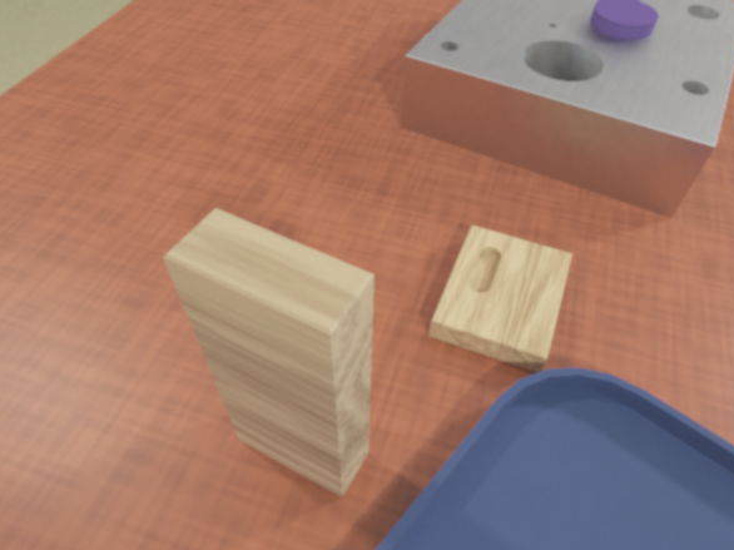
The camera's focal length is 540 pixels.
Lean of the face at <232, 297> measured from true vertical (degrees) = 0 deg
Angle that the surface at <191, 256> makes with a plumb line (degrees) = 89 deg
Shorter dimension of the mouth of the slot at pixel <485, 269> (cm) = 1.0 cm
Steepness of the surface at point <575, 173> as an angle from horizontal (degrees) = 90 deg
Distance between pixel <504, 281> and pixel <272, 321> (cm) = 14.7 cm
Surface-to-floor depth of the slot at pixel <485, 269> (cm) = 0.4 cm
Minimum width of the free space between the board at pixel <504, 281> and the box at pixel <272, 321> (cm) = 6.0 cm
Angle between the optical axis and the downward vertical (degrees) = 41 deg
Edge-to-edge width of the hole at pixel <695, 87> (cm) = 1.4 cm
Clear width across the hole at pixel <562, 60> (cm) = 4.4 cm
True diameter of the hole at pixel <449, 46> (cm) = 1.1 cm
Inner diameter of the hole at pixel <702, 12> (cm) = 2.0 cm
